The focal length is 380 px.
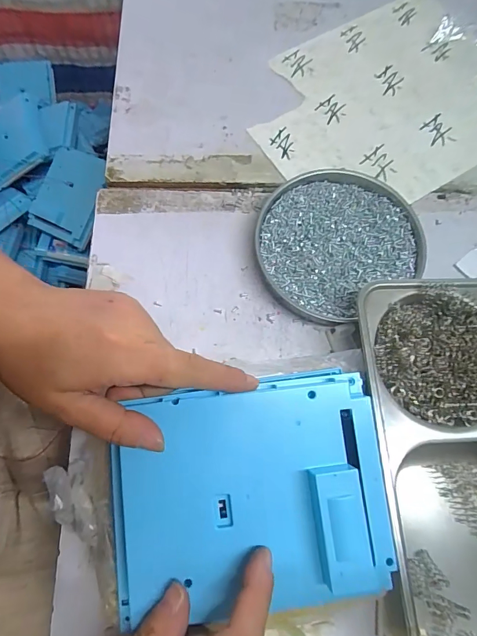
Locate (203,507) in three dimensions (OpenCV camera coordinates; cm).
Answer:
(-2.0, 10.8, 21.3)

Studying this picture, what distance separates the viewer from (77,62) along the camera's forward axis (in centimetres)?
105.8

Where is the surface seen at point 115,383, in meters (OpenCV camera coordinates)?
(-0.065, 0.034, 0.196)

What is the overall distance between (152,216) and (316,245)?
0.490 ft

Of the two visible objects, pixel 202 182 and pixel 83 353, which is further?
pixel 202 182

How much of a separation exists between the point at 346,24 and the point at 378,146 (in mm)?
165

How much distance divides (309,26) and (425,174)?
0.216 m

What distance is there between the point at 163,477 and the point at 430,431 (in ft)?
0.593

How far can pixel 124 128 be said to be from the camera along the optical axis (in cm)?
36.8

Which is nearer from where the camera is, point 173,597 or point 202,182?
point 173,597

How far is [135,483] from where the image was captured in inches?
8.39

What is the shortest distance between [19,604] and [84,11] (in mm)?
1203

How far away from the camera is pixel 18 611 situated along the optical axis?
0.973ft

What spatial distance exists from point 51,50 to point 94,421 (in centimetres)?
120.0

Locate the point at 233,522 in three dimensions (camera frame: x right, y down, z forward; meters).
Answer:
(-0.003, 0.116, 0.212)

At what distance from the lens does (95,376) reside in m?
0.192

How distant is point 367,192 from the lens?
348mm

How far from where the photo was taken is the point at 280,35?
426 millimetres

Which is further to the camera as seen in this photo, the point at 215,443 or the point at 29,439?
the point at 29,439

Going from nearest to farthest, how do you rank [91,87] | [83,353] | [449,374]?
1. [83,353]
2. [449,374]
3. [91,87]

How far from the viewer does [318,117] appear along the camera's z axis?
1.255 ft

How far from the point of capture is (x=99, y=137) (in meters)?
0.829

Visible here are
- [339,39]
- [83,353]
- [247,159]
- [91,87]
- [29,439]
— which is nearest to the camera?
[83,353]
